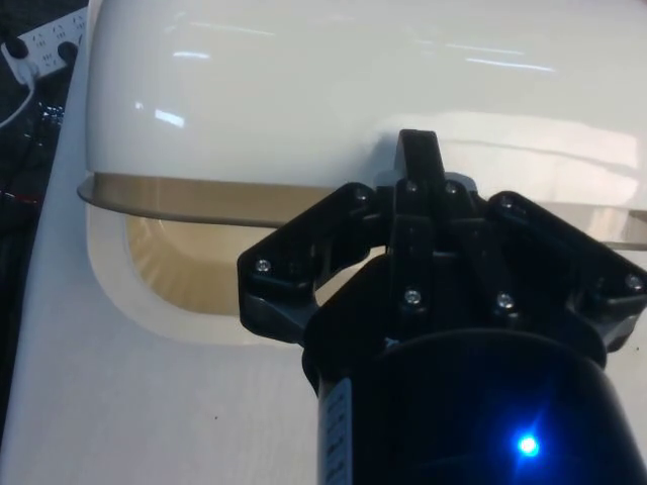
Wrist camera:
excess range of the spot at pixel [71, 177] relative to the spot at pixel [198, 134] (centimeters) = 26.3
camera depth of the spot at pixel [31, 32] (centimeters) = 119.7
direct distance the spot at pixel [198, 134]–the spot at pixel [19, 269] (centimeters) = 107.5
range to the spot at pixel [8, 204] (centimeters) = 126.9
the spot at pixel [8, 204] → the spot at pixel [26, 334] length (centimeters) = 83.7
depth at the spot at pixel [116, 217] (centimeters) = 38.4
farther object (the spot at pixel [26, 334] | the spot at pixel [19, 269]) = spot at pixel [19, 269]
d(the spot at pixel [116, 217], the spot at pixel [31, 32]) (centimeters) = 100.8
